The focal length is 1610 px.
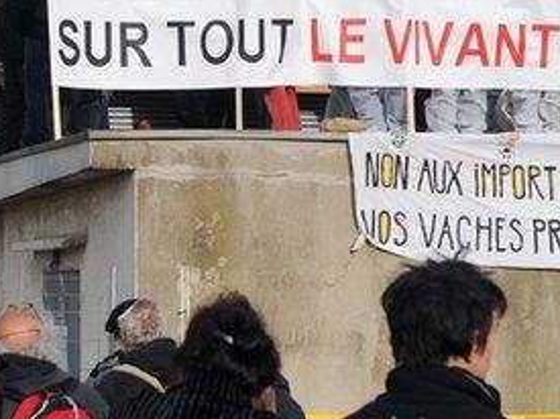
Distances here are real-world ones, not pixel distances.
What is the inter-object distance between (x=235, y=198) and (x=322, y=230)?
65 centimetres

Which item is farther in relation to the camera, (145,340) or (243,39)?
(243,39)

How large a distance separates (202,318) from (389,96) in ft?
22.4

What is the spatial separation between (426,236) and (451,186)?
1.27ft

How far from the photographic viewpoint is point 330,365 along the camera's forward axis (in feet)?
35.2

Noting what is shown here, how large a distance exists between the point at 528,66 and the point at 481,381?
748 centimetres

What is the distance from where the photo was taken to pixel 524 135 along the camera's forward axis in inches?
440

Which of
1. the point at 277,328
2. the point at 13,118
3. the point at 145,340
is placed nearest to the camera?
the point at 145,340

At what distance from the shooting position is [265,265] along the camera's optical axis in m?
10.6

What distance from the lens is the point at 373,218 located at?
10.8 meters

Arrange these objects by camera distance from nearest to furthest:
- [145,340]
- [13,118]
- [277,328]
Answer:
[145,340]
[277,328]
[13,118]

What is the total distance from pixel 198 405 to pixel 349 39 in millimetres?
6593

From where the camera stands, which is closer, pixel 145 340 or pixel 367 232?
pixel 145 340

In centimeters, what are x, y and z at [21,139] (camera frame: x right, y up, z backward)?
(-203, 55, -1260)

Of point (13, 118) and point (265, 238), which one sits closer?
point (265, 238)

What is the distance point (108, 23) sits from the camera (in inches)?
429

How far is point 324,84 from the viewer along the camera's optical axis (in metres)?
11.1

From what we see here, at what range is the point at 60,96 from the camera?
11771mm

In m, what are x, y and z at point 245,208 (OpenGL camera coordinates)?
(-0.23, 0.01, -10.57)

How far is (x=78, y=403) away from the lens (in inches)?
251

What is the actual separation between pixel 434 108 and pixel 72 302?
116 inches

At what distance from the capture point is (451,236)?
11053 millimetres

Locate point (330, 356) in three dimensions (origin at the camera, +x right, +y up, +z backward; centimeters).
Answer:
(34, -98, -1073)
